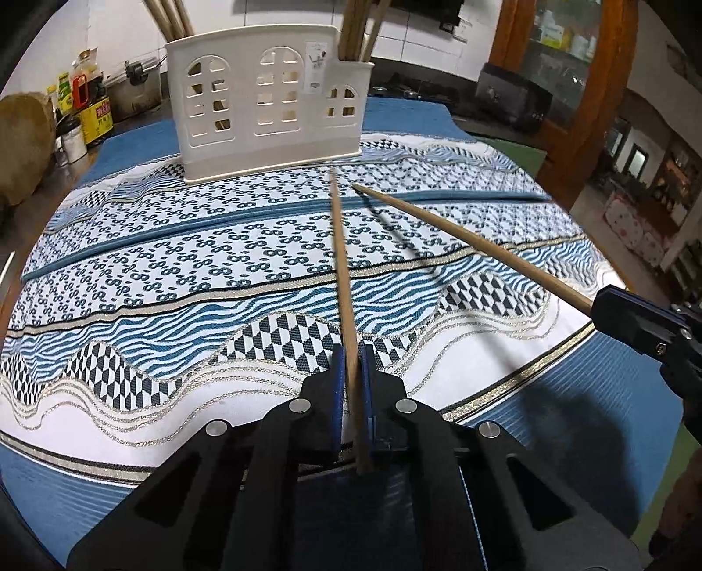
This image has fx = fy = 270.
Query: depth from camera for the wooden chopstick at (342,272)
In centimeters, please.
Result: 16.2
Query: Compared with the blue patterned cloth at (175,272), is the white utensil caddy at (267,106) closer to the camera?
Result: Nope
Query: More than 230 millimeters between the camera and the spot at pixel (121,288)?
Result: Nope
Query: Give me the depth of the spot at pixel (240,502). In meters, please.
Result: 0.041
